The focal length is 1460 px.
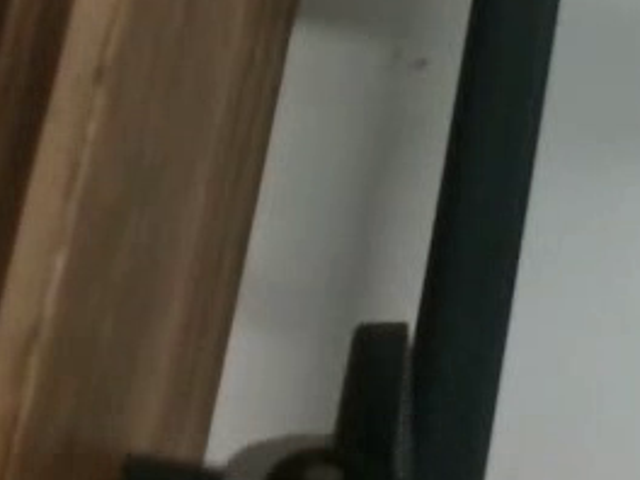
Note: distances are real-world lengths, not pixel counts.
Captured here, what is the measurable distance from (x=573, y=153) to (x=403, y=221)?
4.0 cm

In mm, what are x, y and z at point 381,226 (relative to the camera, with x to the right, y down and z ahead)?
(13, -3, 316)

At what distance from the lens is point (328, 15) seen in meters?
0.321

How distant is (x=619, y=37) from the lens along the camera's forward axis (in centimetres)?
30.5

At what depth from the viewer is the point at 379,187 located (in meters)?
0.317

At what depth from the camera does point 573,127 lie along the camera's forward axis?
0.996ft

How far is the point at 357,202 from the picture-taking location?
0.316 meters

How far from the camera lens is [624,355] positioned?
295 millimetres

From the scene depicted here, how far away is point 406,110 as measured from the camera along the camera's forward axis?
12.56 inches

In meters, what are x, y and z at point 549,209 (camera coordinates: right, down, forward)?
(0.047, -0.006, 0.302)

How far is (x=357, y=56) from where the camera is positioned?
31.9 centimetres

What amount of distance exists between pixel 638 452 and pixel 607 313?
1.09 inches

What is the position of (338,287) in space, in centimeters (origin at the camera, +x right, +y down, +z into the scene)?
(0.4, 1.0, 31.5)

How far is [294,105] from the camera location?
0.321m
